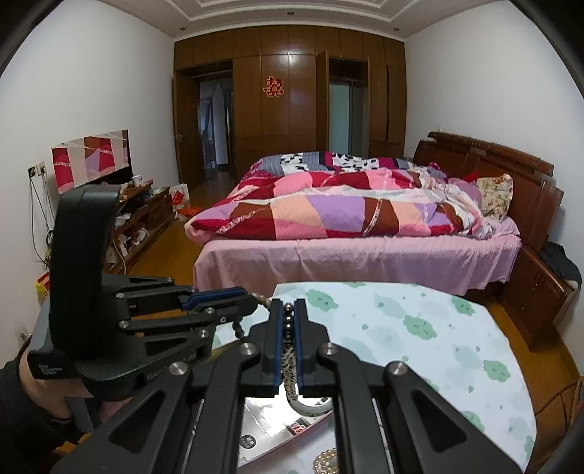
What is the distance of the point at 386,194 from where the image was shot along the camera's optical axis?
1.057 meters

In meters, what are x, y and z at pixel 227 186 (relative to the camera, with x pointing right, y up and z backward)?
(-0.951, 1.040, -3.536)

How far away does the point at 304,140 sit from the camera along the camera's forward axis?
2.948 m

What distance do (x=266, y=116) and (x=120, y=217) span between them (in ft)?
7.787

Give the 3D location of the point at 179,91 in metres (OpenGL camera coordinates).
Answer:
(-1.603, 2.396, -2.494)

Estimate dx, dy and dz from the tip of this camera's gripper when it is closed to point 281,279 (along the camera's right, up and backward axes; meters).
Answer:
(-0.013, -0.089, -0.777)

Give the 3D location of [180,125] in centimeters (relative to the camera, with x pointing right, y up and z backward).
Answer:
(-159.0, 189.5, -277.3)

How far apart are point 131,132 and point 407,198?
259.8 cm

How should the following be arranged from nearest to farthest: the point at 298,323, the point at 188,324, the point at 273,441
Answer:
1. the point at 298,323
2. the point at 188,324
3. the point at 273,441

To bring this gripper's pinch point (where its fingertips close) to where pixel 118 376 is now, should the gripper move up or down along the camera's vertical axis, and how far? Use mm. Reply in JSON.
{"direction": "down", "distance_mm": 21}

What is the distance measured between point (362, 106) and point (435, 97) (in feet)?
3.963

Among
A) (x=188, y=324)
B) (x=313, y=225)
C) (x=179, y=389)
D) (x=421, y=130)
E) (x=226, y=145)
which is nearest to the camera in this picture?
(x=179, y=389)

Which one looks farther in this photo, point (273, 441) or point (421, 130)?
point (421, 130)

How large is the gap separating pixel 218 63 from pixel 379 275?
354.0 cm

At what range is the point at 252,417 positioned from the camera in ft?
0.702

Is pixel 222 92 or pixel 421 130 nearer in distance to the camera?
pixel 421 130

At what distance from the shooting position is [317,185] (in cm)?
111.3

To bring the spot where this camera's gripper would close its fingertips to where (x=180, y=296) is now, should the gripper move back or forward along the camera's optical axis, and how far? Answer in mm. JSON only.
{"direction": "forward", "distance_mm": 32}

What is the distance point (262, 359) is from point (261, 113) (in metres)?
3.324

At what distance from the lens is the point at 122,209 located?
1.534m

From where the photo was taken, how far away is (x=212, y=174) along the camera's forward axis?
4128mm

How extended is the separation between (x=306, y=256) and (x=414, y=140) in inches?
118.74

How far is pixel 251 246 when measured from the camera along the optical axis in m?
0.874

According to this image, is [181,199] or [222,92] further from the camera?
[222,92]

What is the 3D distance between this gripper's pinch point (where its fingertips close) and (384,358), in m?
0.252

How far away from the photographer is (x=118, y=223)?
4.412 ft

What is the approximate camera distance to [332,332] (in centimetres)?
33.7
